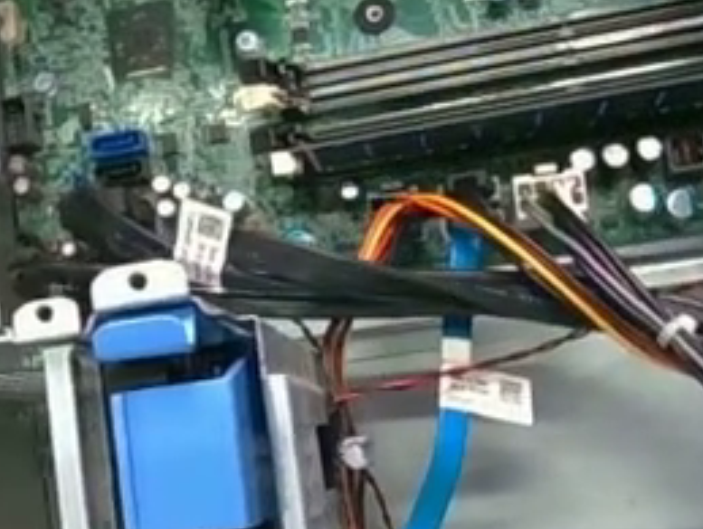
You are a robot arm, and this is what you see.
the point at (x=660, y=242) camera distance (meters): 0.323
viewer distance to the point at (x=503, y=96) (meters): 0.328
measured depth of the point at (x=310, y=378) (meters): 0.249
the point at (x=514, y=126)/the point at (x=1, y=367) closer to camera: point at (x=1, y=367)
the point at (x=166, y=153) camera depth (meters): 0.336
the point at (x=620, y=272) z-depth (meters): 0.268
